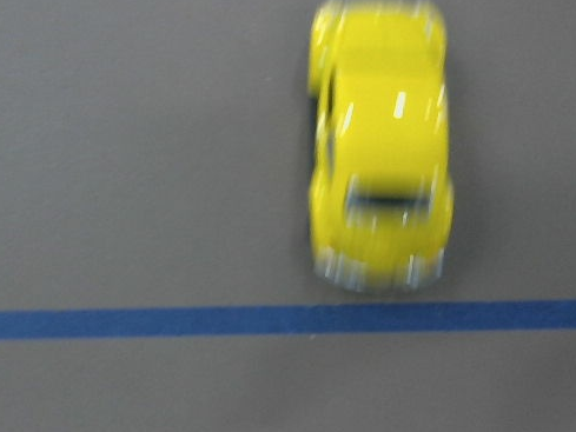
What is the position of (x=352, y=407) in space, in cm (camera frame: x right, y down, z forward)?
(2.1, 6.3, 18.6)

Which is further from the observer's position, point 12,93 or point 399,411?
point 12,93

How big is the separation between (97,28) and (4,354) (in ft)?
0.386

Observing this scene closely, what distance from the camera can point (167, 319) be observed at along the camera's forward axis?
0.636ft

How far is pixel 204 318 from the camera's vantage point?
0.634 ft

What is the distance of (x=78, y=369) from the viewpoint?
19.3 cm

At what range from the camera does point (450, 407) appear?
0.185 meters

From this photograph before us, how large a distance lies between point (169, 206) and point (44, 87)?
6.3 centimetres

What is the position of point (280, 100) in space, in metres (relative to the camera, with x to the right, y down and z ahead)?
(-0.002, -0.040, 0.203)

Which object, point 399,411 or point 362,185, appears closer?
point 362,185

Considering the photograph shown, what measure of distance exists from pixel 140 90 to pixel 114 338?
0.086 meters

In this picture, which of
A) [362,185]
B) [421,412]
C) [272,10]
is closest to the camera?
[362,185]

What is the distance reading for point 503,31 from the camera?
0.206 metres

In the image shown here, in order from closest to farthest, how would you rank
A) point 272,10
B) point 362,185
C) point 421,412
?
point 362,185
point 421,412
point 272,10

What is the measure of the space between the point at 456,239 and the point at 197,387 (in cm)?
10.0

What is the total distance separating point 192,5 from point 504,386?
0.172 meters

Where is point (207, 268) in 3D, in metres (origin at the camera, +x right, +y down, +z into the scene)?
(-0.027, 0.018, 0.195)

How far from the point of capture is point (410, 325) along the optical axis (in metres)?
0.190

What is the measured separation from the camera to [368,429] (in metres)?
0.185

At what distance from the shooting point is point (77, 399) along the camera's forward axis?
191 millimetres

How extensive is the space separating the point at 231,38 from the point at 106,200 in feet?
0.237

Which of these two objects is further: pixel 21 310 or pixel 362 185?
pixel 21 310

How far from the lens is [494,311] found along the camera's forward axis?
0.190m
